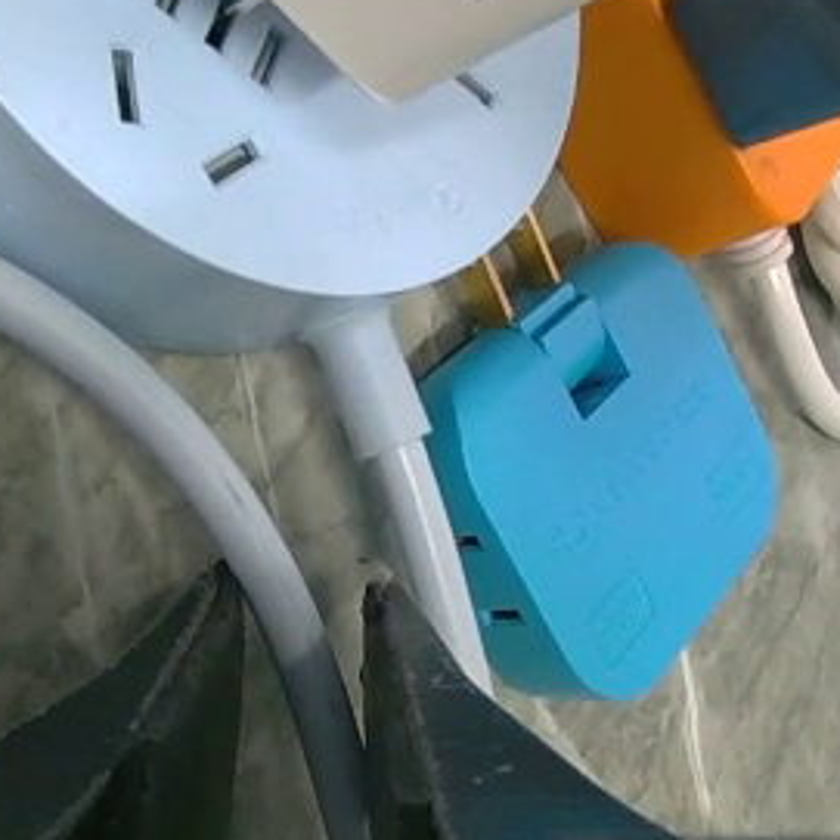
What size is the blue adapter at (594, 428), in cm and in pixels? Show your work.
Physical size: about 6.0 cm
Edges: (554, 289), (665, 673)
Size in pixels = sqrt((665 - 554)^2 + (673 - 289)^2) = 400 px
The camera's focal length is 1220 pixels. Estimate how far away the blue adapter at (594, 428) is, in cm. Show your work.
Distance from the camera = focal length * physical size / size in pixels = 1220 * 6.0 / 400 = 18.3 cm
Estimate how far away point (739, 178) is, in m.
0.18
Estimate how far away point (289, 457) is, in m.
0.16
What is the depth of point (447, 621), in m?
0.16
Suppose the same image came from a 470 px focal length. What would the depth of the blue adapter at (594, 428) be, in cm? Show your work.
Distance from the camera = focal length * physical size / size in pixels = 470 * 6.0 / 400 = 7.0 cm
